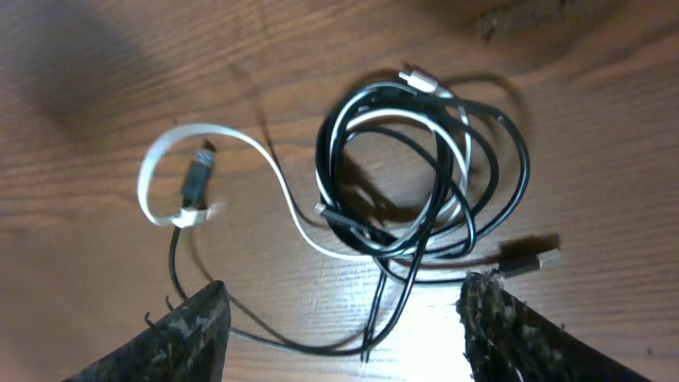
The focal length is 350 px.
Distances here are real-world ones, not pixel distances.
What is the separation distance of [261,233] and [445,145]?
5.83 inches

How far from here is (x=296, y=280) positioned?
10.30 inches

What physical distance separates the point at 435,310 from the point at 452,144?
11.3cm

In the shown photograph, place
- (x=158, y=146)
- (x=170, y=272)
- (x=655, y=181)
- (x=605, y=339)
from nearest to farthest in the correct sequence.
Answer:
(x=655, y=181), (x=605, y=339), (x=158, y=146), (x=170, y=272)

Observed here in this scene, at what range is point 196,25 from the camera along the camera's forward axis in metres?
0.246

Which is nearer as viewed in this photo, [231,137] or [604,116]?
[604,116]

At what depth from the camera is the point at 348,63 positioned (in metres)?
0.218

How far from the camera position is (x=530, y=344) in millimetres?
62

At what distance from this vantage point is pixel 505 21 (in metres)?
0.187

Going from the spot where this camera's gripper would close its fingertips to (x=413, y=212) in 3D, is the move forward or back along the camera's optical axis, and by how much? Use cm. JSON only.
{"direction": "forward", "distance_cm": 12.9}

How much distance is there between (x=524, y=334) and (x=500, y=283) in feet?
0.554

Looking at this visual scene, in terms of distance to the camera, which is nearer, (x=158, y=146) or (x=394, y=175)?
(x=394, y=175)

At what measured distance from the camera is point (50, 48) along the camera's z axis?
29.4 cm

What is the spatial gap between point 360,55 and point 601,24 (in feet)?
0.418

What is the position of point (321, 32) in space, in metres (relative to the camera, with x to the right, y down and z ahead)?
(-0.009, -0.101, 0.219)

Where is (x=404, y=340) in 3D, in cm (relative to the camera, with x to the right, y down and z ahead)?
(4.8, 10.7, 24.3)

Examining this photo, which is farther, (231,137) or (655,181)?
(231,137)

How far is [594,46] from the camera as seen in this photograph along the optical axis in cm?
17.7

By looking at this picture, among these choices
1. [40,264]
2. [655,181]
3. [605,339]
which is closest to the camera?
[655,181]

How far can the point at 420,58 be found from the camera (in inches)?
8.05

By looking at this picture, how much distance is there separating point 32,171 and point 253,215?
246 mm

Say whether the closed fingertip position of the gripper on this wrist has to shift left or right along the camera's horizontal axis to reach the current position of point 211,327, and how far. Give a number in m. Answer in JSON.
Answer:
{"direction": "left", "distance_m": 0.031}

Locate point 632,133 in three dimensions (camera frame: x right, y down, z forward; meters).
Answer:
(0.156, -0.030, 0.179)

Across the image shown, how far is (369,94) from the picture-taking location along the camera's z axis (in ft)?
0.684

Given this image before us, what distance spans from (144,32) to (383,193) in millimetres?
219

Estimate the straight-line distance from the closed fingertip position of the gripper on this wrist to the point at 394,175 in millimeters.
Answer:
141

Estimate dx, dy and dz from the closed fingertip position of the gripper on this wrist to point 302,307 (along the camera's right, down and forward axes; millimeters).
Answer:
(-26, 56, 170)
